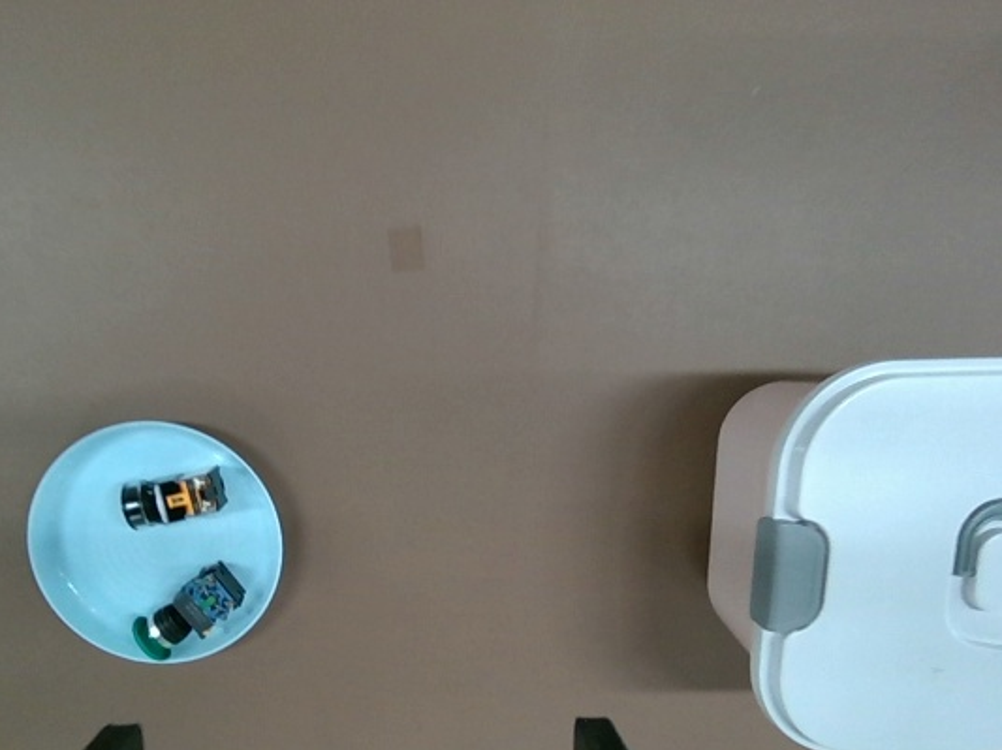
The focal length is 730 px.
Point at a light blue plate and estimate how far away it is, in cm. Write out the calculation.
Location: (76, 546)
Edges: (27, 543), (282, 543)
Size in pixels = 282 - 27 = 255 px
Physical size ~ 18.7 cm
Depth = focal length * physical size / size in pixels = 730 * 18.7 / 255 = 53.5 cm
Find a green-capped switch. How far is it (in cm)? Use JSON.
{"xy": [188, 609], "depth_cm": 52.3}
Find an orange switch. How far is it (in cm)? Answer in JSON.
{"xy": [175, 500], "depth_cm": 50.5}
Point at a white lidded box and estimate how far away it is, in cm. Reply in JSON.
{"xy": [893, 553], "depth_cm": 40.4}
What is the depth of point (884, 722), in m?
0.42
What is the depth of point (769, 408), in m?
0.44
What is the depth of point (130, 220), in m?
0.50
